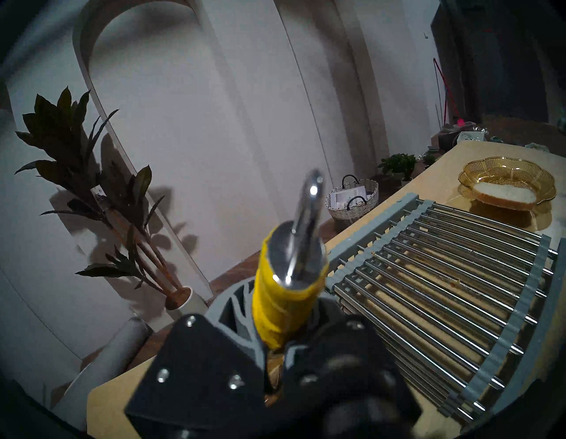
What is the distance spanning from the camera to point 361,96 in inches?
77.90

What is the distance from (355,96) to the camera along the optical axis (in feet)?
6.38

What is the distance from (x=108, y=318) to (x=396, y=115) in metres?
3.08

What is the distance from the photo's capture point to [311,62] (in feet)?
5.46

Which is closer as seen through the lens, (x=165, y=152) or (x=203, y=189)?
(x=165, y=152)

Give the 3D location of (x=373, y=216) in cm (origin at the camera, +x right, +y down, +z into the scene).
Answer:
(20.5, -0.3, 45.3)

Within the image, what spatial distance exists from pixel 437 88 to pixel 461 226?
3589 mm

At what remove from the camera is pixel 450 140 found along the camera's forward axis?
6.753 ft

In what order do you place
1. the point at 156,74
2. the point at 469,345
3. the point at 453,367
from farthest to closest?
the point at 156,74 → the point at 453,367 → the point at 469,345

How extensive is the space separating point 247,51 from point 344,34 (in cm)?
112.3

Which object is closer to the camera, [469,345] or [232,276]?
[469,345]

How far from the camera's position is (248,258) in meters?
1.84

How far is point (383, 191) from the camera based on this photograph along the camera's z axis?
1970 millimetres

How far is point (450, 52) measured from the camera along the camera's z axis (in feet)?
8.48

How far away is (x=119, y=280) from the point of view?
4.033ft

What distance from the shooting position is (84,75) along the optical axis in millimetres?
906

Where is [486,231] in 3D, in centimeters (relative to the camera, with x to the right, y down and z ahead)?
(25.1, 1.7, 21.9)

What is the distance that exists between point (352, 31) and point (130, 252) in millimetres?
2402

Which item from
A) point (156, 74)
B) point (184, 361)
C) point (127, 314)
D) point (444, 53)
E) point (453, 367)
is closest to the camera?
point (184, 361)

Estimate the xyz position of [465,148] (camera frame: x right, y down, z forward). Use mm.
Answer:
(572, -212, 566)

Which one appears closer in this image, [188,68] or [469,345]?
[469,345]

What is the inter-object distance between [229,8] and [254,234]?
1.61 m

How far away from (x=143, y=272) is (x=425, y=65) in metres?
3.77
